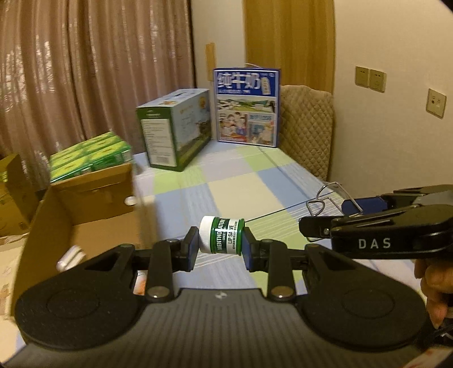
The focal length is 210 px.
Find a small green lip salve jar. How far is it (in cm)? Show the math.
Position in the image: (221, 239)
Opposite edges: (219, 253), (222, 217)
Apparent span = sqrt((222 - 219)**2 + (253 - 217)**2) = 36 px
Real span ~ 2.5 cm
Depth = focal length * real span / apparent span = 210 * 2.5 / 36 = 14.6 cm
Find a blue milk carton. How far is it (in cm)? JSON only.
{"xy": [248, 107], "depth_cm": 70.2}
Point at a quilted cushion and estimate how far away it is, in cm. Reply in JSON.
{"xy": [307, 133], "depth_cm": 90.0}
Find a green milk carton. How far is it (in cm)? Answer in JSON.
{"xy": [175, 130], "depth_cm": 57.2}
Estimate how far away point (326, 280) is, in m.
0.061
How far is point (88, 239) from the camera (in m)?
0.405
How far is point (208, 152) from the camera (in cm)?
74.3
